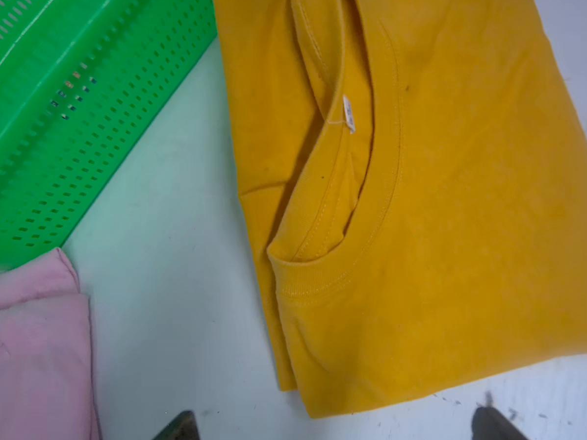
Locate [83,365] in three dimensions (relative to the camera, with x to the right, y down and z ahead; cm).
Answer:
(-14.5, 9.7, 25.0)

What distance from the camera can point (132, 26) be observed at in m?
0.239

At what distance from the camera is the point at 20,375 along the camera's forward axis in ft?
0.846

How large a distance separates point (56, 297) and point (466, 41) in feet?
1.107

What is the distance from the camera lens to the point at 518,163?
19.3 centimetres

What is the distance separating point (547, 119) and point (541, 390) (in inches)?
6.22

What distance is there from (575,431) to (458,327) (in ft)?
0.270

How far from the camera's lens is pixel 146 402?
0.790 ft

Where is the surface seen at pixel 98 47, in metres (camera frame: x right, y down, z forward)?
(-0.117, -0.099, 0.228)

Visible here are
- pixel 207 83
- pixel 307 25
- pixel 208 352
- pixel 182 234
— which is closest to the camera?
pixel 307 25

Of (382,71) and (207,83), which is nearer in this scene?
(382,71)

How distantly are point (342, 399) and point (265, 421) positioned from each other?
0.055 m

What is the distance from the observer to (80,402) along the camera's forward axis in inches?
9.59

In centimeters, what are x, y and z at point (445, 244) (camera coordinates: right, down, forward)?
(9.2, 1.4, 18.8)

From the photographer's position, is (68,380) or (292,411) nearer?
(292,411)

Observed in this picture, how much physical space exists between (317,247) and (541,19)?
22.0 cm

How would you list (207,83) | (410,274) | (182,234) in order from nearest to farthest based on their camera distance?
(410,274), (182,234), (207,83)

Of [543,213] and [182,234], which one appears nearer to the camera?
[543,213]

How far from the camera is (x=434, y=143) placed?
7.98 inches

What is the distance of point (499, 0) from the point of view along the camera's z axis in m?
0.219

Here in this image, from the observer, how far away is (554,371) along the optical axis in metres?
0.167

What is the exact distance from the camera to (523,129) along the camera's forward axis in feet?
0.649

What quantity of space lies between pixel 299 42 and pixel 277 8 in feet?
0.071
